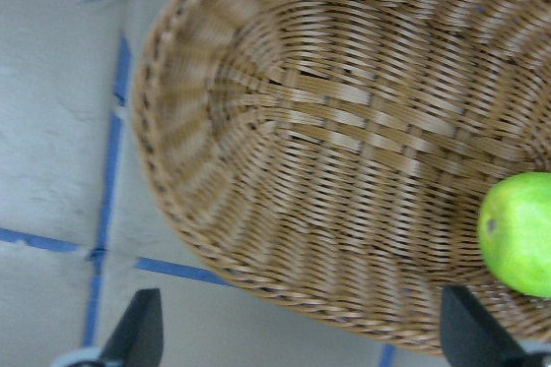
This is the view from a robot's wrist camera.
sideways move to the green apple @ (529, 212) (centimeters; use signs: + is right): 15.4
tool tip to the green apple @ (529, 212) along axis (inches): 5.0
